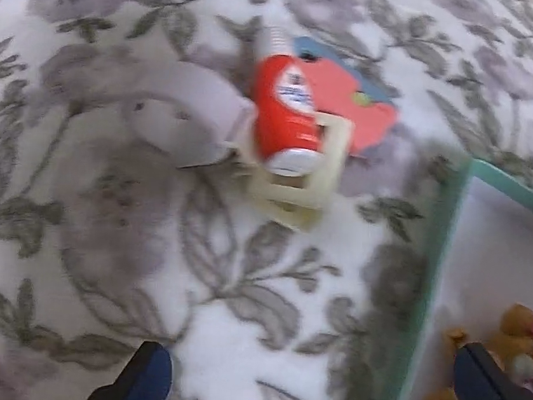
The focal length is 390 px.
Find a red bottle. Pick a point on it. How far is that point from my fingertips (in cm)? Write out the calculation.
Where the fingertips would meet: at (309, 343), depth ~ 13.1 cm
Red bottle: at (288, 142), depth ~ 14.6 cm
Ahead = object depth - fingertip depth = 14.6 - 13.1 = 1.5 cm
Right of the fingertips ~ -0.8 cm
Down from the fingertips ~ -7.3 cm
Distance = sqrt(ahead**2 + right**2 + down**2) = sqrt(1.5**2 + (-0.8)**2 + (-7.3)**2) = 7.5 cm
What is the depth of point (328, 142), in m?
0.168
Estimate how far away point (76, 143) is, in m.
0.165
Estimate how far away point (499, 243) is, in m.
0.212
